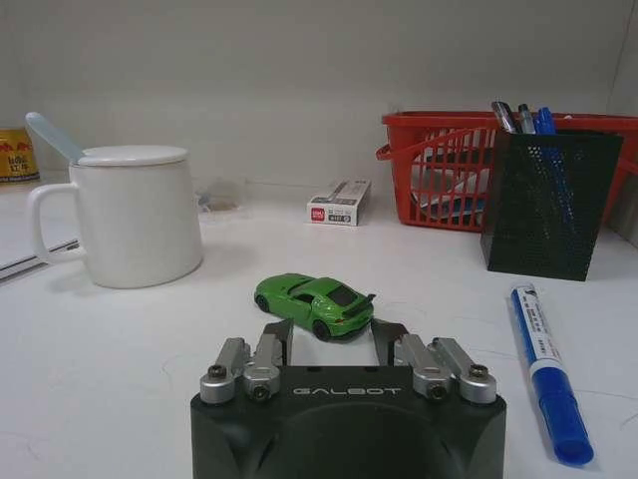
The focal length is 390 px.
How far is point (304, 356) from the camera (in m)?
0.215
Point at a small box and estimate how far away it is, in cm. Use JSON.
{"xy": [339, 203], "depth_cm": 43.7}
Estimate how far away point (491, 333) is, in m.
0.235
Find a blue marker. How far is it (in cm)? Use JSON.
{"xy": [543, 359], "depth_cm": 18.6}
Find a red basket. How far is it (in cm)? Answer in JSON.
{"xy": [449, 166], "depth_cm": 38.4}
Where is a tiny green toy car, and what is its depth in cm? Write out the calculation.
Position in the image: (316, 305)
Opposite edges: (303, 329), (324, 277)
Size in the image = sqrt((324 - 303)^2 + (329 - 277)^2) = 56 px
Real size ≈ 3.5 cm
Depth = focal length * real size / size in the image = 390 * 3.5 / 56 = 24.4 cm
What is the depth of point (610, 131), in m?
0.333
